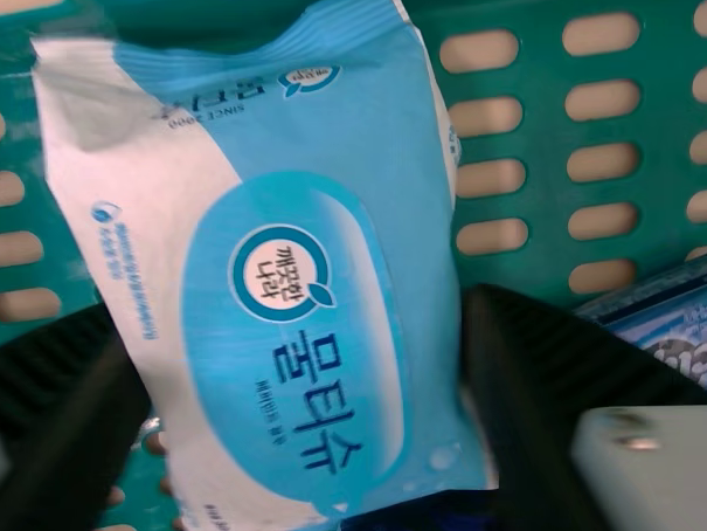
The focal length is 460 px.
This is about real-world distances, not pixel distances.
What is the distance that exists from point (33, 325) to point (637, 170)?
19.2cm

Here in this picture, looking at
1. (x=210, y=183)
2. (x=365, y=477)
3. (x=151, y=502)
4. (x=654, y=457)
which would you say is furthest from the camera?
(x=151, y=502)

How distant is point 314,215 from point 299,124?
18 mm

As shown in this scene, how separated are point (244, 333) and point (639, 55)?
0.131 metres

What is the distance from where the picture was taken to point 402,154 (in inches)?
3.64

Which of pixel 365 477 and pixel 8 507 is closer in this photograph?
pixel 8 507

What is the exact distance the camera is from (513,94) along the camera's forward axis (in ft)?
0.421

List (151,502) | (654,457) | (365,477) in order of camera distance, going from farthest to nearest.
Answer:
(151,502)
(365,477)
(654,457)

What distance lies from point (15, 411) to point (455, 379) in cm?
8.8

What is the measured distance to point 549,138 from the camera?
0.132 metres

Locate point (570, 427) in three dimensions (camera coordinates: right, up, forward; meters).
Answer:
(0.034, -0.025, 0.071)

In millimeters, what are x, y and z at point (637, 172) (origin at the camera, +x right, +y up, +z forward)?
(85, 28, 136)

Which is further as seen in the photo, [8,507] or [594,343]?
[594,343]

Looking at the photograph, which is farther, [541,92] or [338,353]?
[541,92]

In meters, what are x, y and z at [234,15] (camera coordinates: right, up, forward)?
(-0.028, 0.058, 0.104)

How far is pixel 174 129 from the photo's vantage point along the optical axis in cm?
8.7

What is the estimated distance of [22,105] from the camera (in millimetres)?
123

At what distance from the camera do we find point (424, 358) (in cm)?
10.4

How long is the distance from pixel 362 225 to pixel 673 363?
0.101 meters

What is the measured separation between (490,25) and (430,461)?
0.115 m

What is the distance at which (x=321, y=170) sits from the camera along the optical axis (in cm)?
9.0

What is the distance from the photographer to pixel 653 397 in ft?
0.245

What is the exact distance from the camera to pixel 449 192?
0.097m
